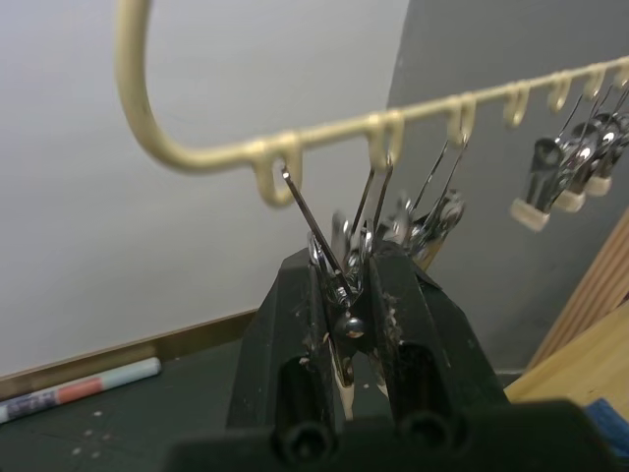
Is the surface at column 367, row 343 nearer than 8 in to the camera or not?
Yes.

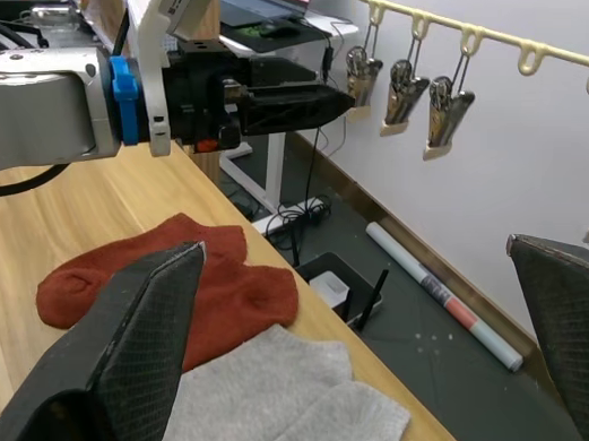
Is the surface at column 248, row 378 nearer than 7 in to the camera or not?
No.

